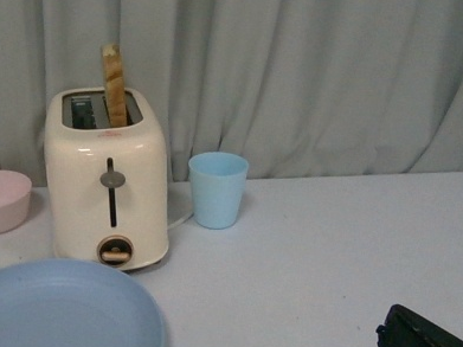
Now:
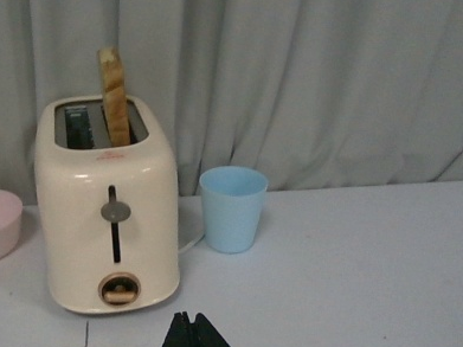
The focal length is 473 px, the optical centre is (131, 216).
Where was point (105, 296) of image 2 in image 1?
[103, 256]
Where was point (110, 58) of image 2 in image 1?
[111, 53]
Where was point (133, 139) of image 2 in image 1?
[129, 122]
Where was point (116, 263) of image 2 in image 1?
[113, 227]
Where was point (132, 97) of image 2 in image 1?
[130, 89]
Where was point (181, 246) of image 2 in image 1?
[172, 220]
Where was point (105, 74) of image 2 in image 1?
[107, 65]
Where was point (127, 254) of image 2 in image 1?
[122, 219]
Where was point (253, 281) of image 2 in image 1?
[234, 251]
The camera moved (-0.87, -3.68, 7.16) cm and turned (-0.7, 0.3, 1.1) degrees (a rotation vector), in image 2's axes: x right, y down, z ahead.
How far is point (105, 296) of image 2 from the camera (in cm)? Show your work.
Same point in image 1: (103, 256)
Lens distortion: small
Corrected for the turn = (103, 256) rotated by (0.7, -0.3, -1.1) degrees = (101, 251)
Shift in y = 251 - 296 = -45 px
Pixels from centre = 251 - 216 = 35 px
Depth = (focal length · move down - pixels from centre · move ahead) / shift = (473 · (-3.68) - 35 · 7.16) / (-45) = (-1740.64 - 250.6) / (-45) = -1991.24 / (-45) = 44.2 cm
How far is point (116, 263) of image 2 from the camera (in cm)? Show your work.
Same point in image 1: (113, 227)
Lens distortion: small
Corrected for the turn = (113, 227) rotated by (0.7, -0.3, -1.1) degrees = (111, 222)
Shift in y = 222 - 263 = -41 px
Pixels from centre = 222 - 216 = 6 px
Depth = (focal length · move down - pixels from centre · move ahead) / shift = (473 · (-3.68) - 6 · 7.16) / (-41) = (-1740.64 - 42.96) / (-41) = -1783.6 / (-41) = 43.5 cm
